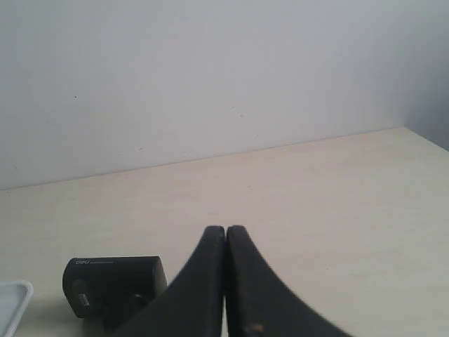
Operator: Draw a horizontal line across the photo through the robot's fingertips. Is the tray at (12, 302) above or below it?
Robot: below
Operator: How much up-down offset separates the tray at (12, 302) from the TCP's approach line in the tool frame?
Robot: 9.1 in down
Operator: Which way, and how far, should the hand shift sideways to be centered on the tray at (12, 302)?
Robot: 9.7 in left
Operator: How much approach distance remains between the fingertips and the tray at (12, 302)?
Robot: 8.9 in
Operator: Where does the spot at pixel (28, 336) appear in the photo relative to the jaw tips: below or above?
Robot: below
